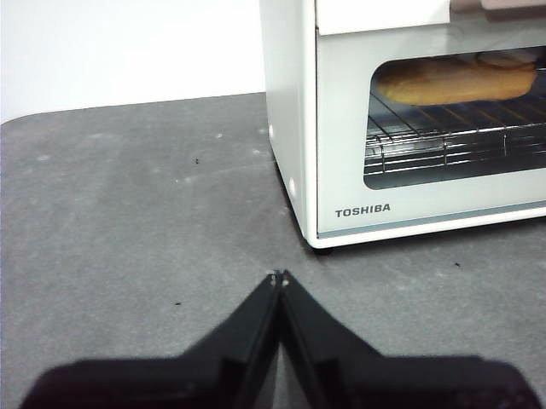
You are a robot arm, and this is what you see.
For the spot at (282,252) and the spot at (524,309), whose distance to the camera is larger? The spot at (282,252).
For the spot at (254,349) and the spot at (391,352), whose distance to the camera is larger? The spot at (391,352).
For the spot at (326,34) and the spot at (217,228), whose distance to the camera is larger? The spot at (217,228).
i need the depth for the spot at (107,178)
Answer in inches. 18.4 in.
